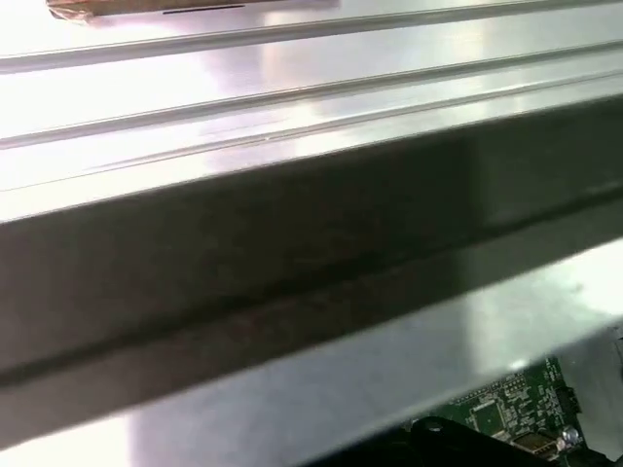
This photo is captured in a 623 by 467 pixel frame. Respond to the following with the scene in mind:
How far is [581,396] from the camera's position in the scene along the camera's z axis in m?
0.218

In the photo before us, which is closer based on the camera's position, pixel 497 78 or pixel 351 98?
pixel 351 98

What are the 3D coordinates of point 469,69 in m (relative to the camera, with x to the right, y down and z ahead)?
(0.101, -0.107, 0.242)

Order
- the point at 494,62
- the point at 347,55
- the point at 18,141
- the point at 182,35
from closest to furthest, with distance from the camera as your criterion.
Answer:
1. the point at 18,141
2. the point at 182,35
3. the point at 347,55
4. the point at 494,62

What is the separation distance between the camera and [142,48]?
7.80 inches

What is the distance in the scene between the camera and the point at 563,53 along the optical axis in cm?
25.8

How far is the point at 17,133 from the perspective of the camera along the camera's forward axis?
0.579ft

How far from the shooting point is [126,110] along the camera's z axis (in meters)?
0.190

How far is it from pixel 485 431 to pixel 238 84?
21.8 centimetres

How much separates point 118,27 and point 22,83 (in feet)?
0.176

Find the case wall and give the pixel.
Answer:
(291, 262)

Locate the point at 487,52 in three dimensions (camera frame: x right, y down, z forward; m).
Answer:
(0.114, -0.121, 0.246)

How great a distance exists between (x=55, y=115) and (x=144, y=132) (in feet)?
0.134

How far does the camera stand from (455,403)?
185 millimetres

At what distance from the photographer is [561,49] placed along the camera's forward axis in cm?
25.8

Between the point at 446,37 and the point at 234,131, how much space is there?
0.494ft

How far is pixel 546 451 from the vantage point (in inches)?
6.98

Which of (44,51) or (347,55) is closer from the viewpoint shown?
(44,51)
